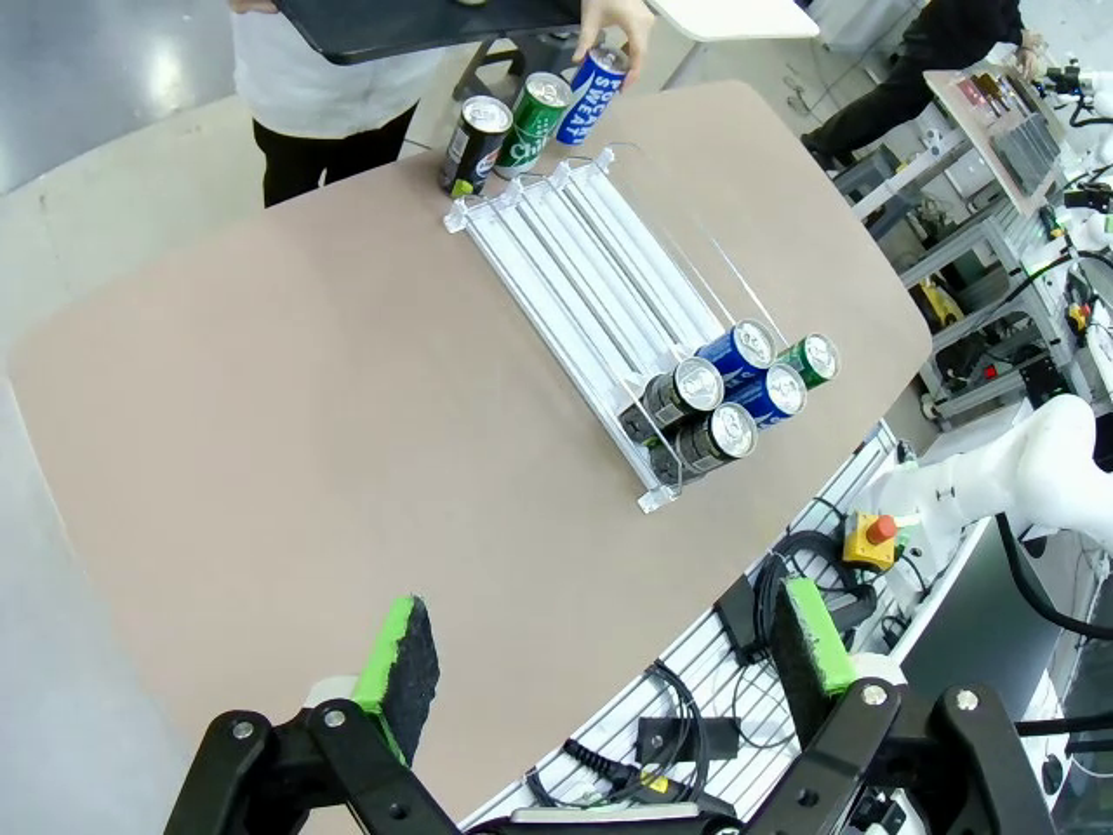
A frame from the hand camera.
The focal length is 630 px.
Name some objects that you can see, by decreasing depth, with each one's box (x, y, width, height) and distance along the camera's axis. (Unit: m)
- black computer monitor: [903, 520, 158, 200]; 0.912 m
- white can rack: [443, 144, 345, 369]; 0.711 m
- green soda can: [777, 334, 65, 56]; 0.605 m
- green soda can: [496, 73, 76, 106]; 0.589 m
- black soda can: [440, 96, 73, 102]; 0.573 m
- black soda can: [650, 402, 108, 83]; 0.559 m
- black soda can: [619, 357, 104, 87]; 0.551 m

